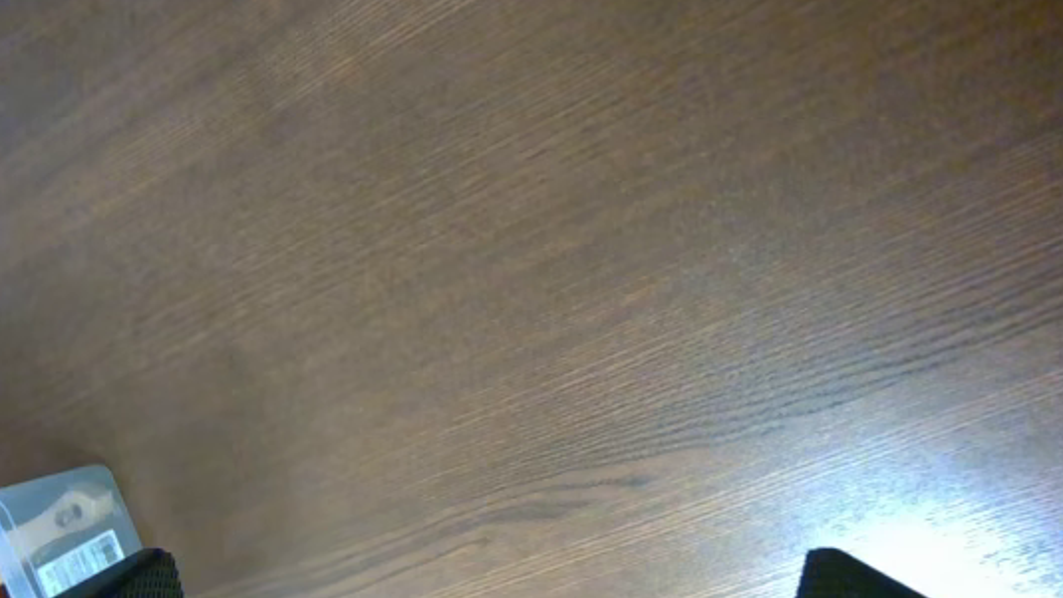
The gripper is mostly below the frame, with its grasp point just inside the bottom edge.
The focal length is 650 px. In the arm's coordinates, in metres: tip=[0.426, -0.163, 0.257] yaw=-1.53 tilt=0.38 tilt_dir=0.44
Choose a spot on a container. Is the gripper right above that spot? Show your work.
Container: at (38, 533)
Going straight down, the gripper lands at: (556, 371)
Gap right in the image ≈ -0.264 m
Gap up in the image ≈ -0.084 m
Image right, in the arm's axes = (cos(yaw), sin(yaw)) = (cos(-1.53), sin(-1.53)) = (0.041, -0.999)
Image up, in the arm's axes = (-sin(yaw), cos(yaw)) = (0.999, 0.041)
Move = gap right · image right + gap up · image up = -0.264 · (0.041, -0.999) + (-0.084) · (0.999, 0.041) = (-0.095, 0.260) m
Target = tip + move = (0.426, -0.163) + (-0.095, 0.260) = (0.331, 0.097) m
Distance to move = √((-0.095)² + 0.260²) = 0.277 m
Lined up (within 0.02 m)? 0.277 ≥ 0.02, so no
